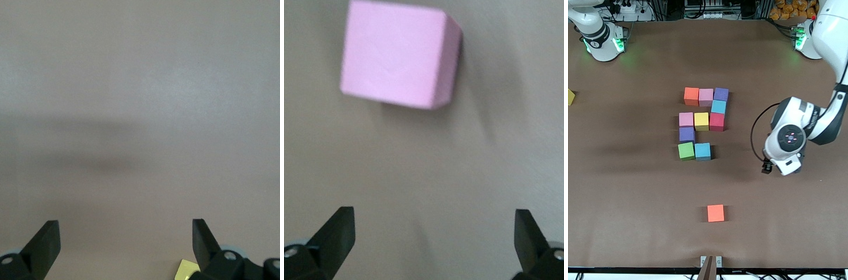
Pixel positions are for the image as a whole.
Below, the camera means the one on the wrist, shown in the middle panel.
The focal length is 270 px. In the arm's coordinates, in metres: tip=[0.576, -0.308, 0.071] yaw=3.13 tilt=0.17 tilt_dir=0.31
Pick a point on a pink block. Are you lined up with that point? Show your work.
Pink block: pixel (397, 53)
Going straight down, the gripper lands at: (454, 177)
Gap right in the picture ≈ -0.026 m
Gap up in the picture ≈ 0.103 m
Picture right, in the arm's axes = (cos(yaw), sin(yaw)) = (cos(3.13), sin(3.13)) = (-1.000, 0.012)
Picture up, in the arm's axes = (-sin(yaw), cos(yaw)) = (-0.012, -1.000)
Move = gap right * picture right + gap up * picture up = -0.026 * (-1.000, 0.012) + 0.103 * (-0.012, -1.000) = (0.025, -0.103) m
Target = tip + move = (0.576, -0.308) + (0.025, -0.103) = (0.601, -0.411) m
Distance to move = sqrt(0.025^2 + (-0.103)^2) = 0.106 m
Lined up (within 0.02 m)? 0.106 >= 0.02, so no
